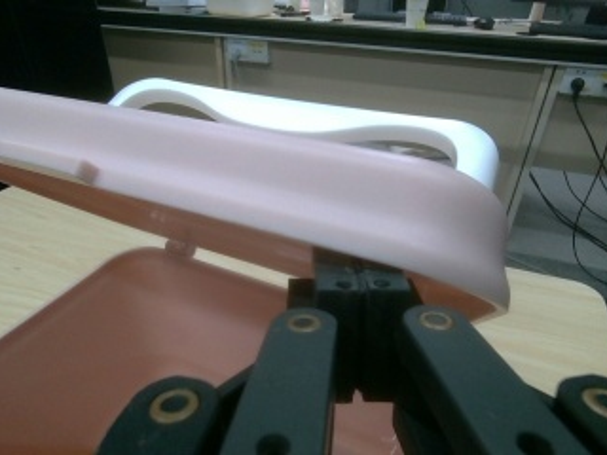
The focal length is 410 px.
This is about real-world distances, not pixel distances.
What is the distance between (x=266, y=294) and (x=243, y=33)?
1396 millimetres

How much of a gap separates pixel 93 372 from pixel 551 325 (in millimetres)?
394

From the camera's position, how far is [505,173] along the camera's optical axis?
5.001 ft

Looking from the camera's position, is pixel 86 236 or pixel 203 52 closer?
pixel 86 236

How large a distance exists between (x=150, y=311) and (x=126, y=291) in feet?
0.090

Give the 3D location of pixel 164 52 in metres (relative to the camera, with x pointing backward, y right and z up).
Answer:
(-1.706, -0.578, 0.728)

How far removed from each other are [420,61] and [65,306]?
56.35 inches

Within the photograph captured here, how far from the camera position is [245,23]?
4.664 feet

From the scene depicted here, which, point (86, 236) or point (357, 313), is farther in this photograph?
point (86, 236)

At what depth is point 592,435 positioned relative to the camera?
0.048 metres

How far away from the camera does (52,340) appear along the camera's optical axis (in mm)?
237

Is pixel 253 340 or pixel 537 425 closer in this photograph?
pixel 537 425

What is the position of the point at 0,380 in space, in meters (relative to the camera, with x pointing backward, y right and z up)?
(-0.214, -0.157, -0.079)

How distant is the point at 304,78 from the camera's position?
1591 mm

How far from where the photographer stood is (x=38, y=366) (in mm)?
232

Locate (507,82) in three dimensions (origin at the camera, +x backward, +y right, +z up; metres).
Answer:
(-1.351, 0.675, 0.481)

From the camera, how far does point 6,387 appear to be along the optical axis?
0.217 meters

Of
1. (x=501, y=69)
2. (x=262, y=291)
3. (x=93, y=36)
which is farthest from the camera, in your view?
(x=501, y=69)

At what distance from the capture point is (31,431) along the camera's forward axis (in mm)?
235

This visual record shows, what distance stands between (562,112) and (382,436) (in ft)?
4.612

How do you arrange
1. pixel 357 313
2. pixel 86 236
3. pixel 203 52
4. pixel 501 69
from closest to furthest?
pixel 357 313
pixel 86 236
pixel 501 69
pixel 203 52

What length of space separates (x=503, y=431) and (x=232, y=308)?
0.787 ft

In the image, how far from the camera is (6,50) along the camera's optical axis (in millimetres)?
1027
